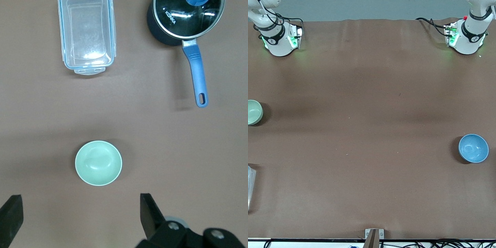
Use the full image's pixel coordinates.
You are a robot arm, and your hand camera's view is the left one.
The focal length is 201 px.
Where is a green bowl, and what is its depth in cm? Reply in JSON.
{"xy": [98, 163], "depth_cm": 61.6}
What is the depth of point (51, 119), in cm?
61.0
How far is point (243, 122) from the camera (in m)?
0.594
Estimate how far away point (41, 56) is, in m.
0.586
